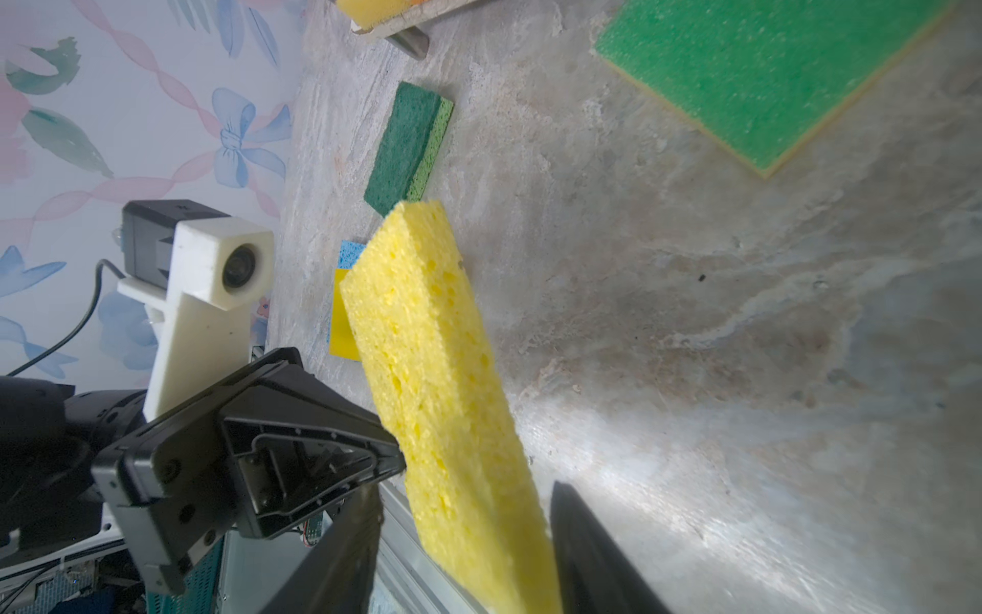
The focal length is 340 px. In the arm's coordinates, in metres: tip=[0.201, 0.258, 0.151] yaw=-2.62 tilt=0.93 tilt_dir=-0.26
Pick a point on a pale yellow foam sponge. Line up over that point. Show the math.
Pale yellow foam sponge: pixel (424, 348)
Spot straight below the gripper: (488, 491)
Offset right in the image ≈ -0.021 m
Offset up in the image ≈ 0.040 m
Image right, in the arm's axes = (cos(yaw), sin(yaw)) = (cos(-2.62), sin(-2.62)) = (-0.867, -0.498)
Image up, in the arm's axes = (-sin(yaw), cos(yaw)) = (0.498, -0.867)
Move = offset right · image right + offset up · image up = -0.021 · (-0.867, -0.498) + 0.040 · (0.498, -0.867) = (0.038, -0.024) m
Goal = tip + move = (0.201, 0.258) + (0.038, -0.024) = (0.239, 0.234) m
Distance to move = √(0.038² + (-0.024)²) = 0.045 m
Lined up before the move (within 0.02 m)? 0.045 ≥ 0.02, so no
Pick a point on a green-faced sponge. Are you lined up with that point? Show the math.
Green-faced sponge: pixel (421, 111)
Spot straight below the gripper: (488, 491)
Offset right in the image ≈ -0.153 m
Offset up in the image ≈ 0.242 m
Image right, in the arm's axes = (cos(yaw), sin(yaw)) = (cos(-2.62), sin(-2.62)) = (-0.867, -0.498)
Image up, in the arm's axes = (-sin(yaw), cos(yaw)) = (0.498, -0.867)
Move = offset right · image right + offset up · image up = -0.153 · (-0.867, -0.498) + 0.242 · (0.498, -0.867) = (0.253, -0.134) m
Goal = tip + move = (0.201, 0.258) + (0.253, -0.134) = (0.454, 0.124) m
Distance to move = √(0.253² + (-0.134)²) = 0.286 m
Lined up (within 0.02 m)? 0.286 ≥ 0.02, so no
